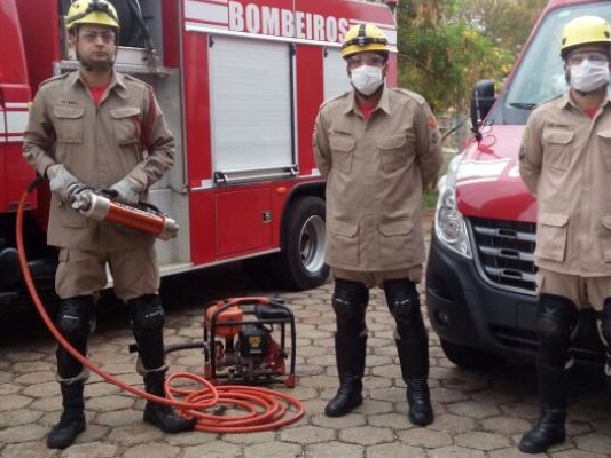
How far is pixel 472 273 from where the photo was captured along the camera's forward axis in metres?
4.45

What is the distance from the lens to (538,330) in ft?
13.4

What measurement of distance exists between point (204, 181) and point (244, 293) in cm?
152

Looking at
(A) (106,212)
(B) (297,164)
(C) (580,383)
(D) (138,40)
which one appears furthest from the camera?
(B) (297,164)

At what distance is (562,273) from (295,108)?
3.86m

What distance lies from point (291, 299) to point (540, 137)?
12.2 ft

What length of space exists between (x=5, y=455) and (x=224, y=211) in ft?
9.49

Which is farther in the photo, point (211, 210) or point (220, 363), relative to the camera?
point (211, 210)

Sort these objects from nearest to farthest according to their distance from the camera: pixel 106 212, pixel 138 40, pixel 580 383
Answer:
pixel 106 212 → pixel 580 383 → pixel 138 40

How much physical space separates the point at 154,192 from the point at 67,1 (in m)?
1.39

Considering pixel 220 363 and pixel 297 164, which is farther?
pixel 297 164

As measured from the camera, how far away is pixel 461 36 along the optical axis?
1277 cm

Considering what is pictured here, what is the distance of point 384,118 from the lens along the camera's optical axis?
4.45m

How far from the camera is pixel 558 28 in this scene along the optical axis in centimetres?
524

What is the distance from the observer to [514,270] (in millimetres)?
4376

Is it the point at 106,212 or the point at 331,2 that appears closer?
the point at 106,212

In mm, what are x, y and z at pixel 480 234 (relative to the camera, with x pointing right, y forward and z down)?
(857, 4482, 25)

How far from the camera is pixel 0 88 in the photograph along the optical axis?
17.5 ft

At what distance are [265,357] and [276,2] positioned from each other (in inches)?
125

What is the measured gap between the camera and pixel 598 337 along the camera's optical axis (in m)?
4.16

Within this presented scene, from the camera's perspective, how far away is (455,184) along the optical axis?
460cm

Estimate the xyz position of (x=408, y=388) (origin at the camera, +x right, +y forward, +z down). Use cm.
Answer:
(52, 465, 81)

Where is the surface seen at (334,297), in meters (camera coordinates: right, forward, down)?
(0.15, 4.74, 0.35)
